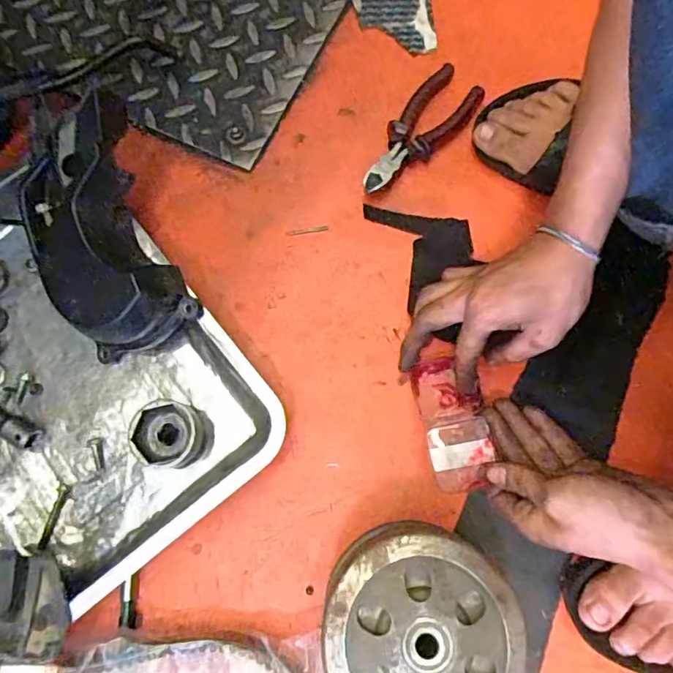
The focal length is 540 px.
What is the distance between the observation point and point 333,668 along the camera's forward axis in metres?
0.339

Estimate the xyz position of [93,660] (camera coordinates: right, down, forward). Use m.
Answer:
(-0.176, 0.234, 0.387)

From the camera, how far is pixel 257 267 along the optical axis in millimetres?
498

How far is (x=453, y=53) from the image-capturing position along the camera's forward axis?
1.776 feet

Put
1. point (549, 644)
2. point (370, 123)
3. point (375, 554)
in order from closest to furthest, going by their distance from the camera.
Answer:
point (375, 554)
point (549, 644)
point (370, 123)

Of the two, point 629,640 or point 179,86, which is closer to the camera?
point 629,640

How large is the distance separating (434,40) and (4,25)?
457mm

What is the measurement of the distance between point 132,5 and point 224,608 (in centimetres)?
60.2

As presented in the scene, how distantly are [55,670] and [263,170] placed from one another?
441 millimetres

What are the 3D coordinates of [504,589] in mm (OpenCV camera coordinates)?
(109, 164, 346)

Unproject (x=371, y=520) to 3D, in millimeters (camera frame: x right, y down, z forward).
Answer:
(29, 150, 436)

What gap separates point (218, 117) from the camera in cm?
53.6

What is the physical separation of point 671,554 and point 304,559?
0.257m

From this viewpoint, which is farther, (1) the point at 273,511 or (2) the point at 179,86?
(2) the point at 179,86

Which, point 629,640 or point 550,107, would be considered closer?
point 629,640

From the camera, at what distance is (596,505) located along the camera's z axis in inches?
13.12

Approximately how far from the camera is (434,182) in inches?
20.07

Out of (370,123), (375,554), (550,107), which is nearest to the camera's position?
(375,554)

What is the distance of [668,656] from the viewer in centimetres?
38.1

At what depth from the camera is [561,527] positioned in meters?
0.350

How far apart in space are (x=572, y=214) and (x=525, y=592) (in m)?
0.292

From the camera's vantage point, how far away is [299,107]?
53.4 centimetres

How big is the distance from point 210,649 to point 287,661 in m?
0.057
